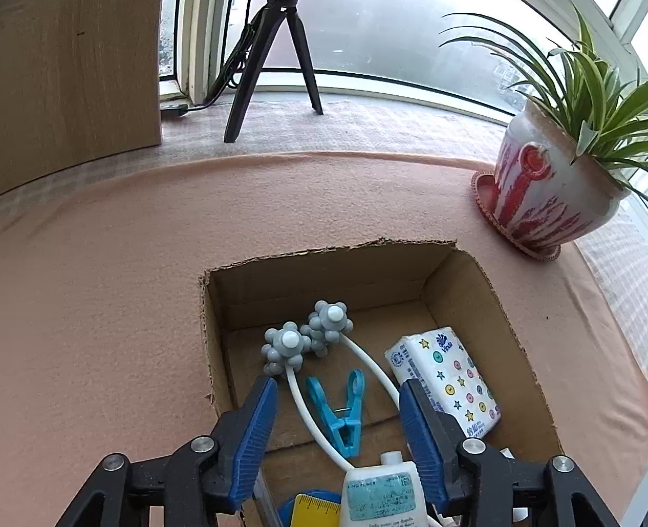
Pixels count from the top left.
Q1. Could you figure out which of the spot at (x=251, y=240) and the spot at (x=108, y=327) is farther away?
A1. The spot at (x=251, y=240).

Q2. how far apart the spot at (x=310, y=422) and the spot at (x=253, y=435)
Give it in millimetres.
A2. About 72 millimetres.

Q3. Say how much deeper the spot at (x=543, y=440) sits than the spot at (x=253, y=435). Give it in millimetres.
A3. About 44 millimetres.

